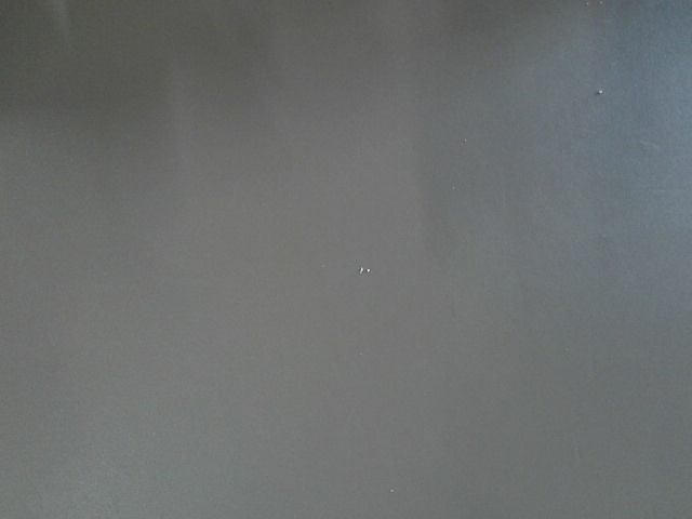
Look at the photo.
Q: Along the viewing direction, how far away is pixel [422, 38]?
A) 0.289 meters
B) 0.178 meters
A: A
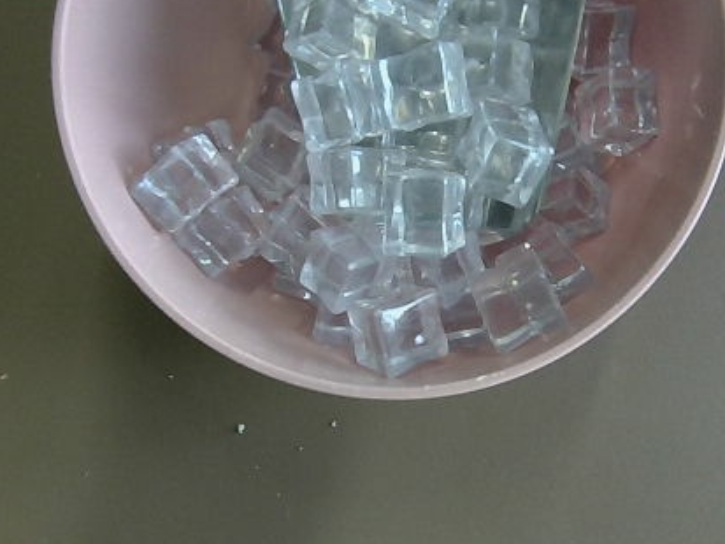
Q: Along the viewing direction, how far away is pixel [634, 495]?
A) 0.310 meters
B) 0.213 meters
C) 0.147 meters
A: A
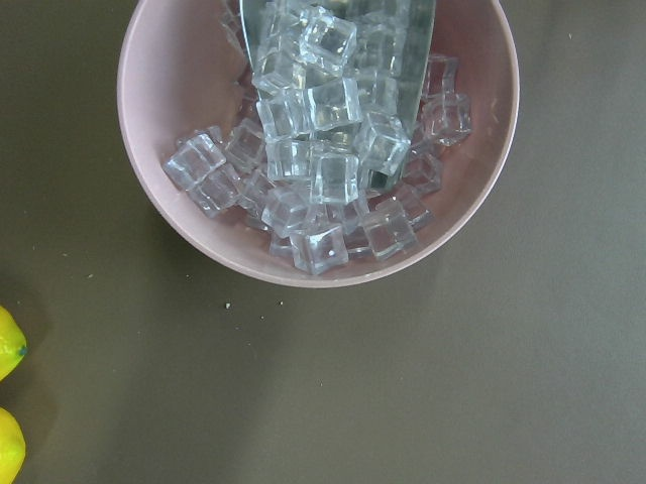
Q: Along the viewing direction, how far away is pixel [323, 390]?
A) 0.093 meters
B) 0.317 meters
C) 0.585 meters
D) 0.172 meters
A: B
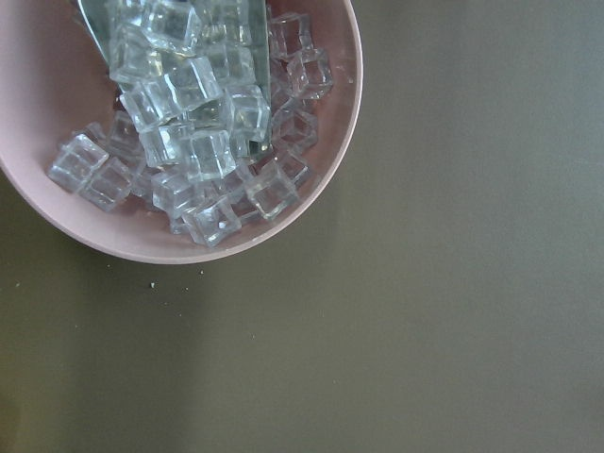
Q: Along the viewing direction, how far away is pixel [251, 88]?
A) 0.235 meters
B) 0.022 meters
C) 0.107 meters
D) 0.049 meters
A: A
